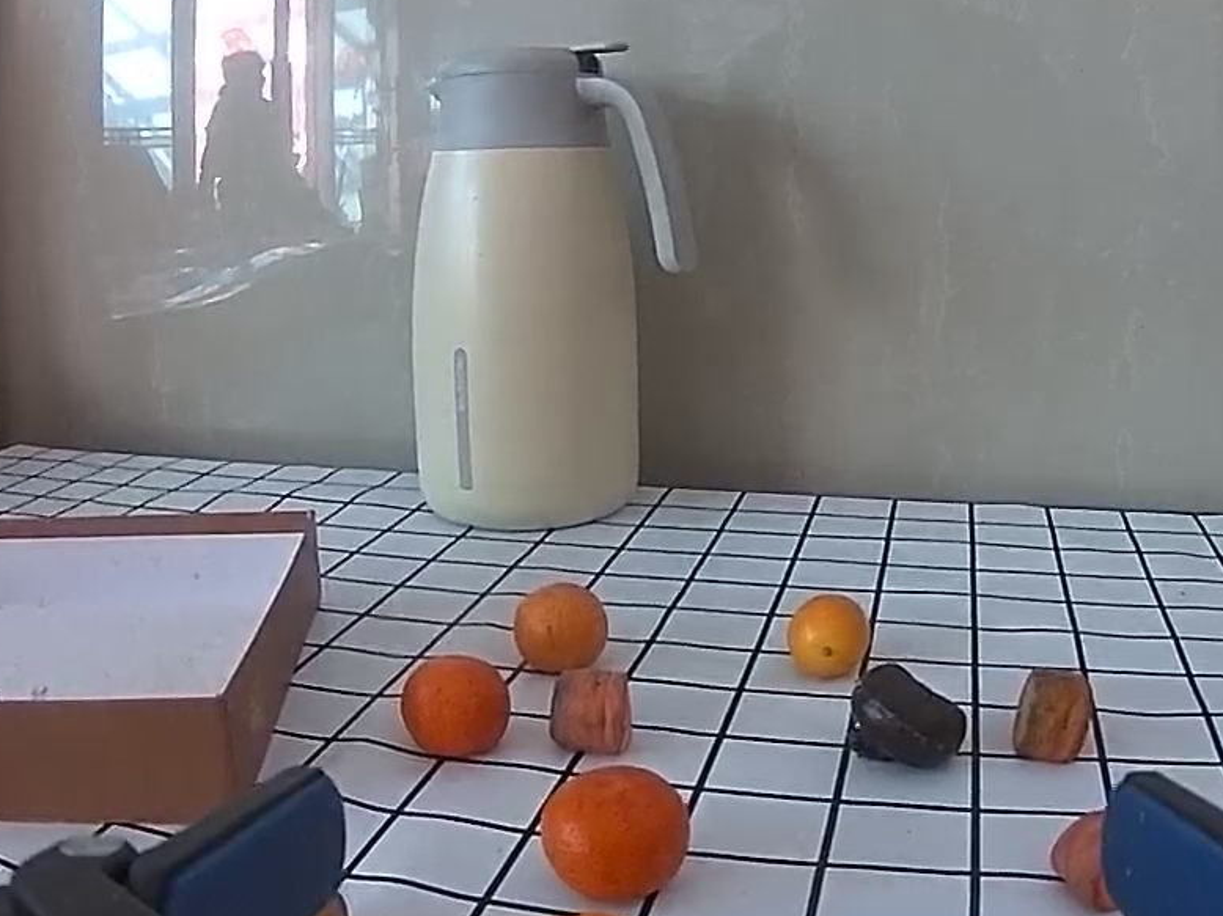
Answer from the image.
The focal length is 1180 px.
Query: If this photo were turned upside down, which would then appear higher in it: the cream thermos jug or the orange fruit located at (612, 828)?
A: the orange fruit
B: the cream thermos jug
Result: A
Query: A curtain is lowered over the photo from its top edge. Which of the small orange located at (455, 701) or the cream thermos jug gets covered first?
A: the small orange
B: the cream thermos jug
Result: B
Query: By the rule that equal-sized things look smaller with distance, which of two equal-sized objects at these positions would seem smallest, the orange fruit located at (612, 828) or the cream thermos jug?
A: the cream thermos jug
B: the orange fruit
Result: A
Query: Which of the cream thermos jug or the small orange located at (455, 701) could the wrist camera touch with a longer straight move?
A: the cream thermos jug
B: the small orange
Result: A
